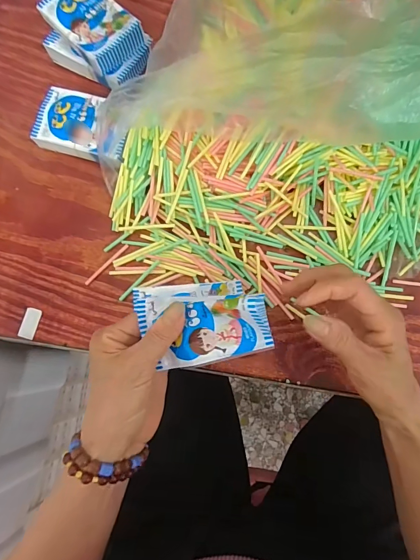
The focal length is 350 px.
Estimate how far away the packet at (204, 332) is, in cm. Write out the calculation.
Endpoints: (138, 330), (267, 316)
Real span ≈ 9.8 cm
Span in the image = √((267 − 138)² + (330 − 316)²) = 130 px
Depth = focal length × real span / span in the image = 350 × 9.8 / 130 = 26.4 cm
